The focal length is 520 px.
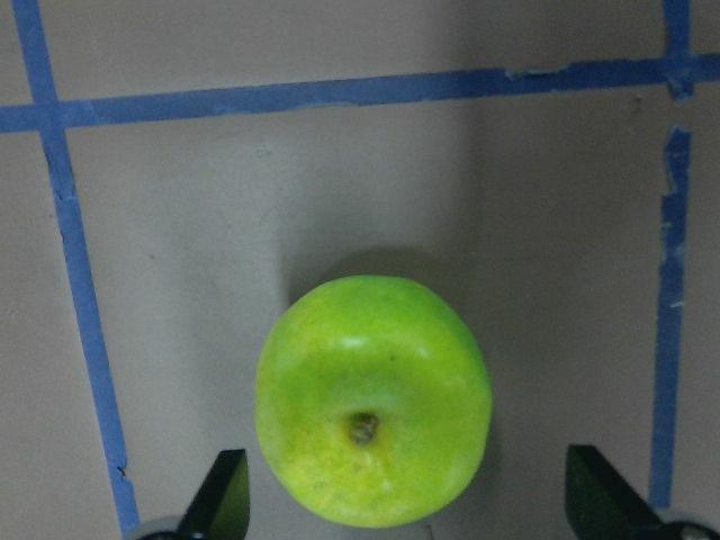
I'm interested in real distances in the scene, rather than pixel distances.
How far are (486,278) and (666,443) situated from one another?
109mm

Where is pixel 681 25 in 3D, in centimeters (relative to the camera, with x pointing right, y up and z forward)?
(11.4, 8.8, 18.5)

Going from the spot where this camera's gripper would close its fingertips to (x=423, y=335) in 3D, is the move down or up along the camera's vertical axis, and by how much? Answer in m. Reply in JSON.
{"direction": "up", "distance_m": 0.038}

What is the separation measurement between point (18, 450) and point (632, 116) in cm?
29.2

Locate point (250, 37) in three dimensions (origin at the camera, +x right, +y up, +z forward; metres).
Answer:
(-0.041, 0.085, 0.190)

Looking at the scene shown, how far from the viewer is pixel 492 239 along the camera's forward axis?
205 mm

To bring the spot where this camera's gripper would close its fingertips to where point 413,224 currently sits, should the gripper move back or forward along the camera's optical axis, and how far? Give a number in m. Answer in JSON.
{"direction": "forward", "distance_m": 0.044}

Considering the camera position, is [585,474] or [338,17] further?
[338,17]

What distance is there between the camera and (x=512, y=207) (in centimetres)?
20.2

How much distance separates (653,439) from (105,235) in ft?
0.799

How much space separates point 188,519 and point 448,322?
3.81 inches

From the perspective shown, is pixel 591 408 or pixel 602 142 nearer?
pixel 602 142

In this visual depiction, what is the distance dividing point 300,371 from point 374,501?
46 mm

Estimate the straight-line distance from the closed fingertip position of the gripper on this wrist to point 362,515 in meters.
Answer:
0.022

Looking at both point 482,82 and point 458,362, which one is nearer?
point 458,362

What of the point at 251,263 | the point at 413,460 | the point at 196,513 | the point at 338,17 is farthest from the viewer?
the point at 251,263

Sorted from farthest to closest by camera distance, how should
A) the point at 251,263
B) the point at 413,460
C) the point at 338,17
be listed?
the point at 251,263, the point at 338,17, the point at 413,460

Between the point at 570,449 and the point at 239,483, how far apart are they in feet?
0.295

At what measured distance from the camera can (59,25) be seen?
0.624ft

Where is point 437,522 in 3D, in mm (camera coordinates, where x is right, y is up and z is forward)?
(33, -113, 236)

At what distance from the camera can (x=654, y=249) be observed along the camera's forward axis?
0.204 m

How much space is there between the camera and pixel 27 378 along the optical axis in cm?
22.4

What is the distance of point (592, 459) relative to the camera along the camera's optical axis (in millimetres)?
134

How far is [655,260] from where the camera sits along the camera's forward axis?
20.5cm

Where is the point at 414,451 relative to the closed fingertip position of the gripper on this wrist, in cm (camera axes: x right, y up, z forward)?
(0.3, 0.3, -0.2)

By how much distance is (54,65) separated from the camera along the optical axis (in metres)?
0.194

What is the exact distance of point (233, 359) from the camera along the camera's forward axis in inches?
8.65
